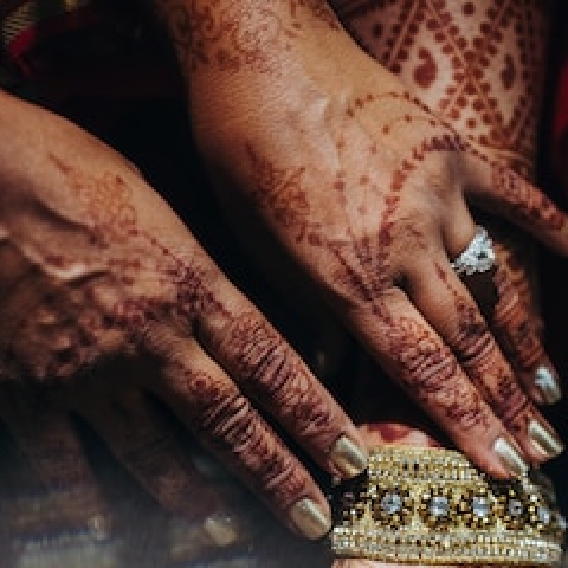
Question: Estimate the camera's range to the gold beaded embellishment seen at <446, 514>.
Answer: 72.0 cm

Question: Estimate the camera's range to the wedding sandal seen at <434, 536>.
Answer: 71.8 cm

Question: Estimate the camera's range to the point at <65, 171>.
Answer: 65.8 cm

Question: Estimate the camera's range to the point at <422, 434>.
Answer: 73.1 cm

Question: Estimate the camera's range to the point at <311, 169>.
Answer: 68.9 cm

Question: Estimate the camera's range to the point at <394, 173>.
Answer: 69.0 cm

